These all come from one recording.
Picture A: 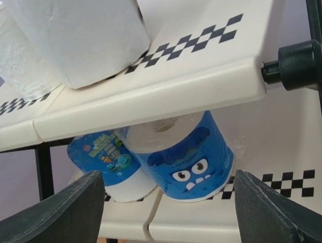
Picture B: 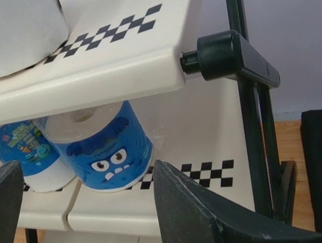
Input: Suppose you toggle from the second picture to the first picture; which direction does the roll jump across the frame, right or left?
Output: Right.
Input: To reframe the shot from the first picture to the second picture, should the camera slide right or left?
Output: Right.
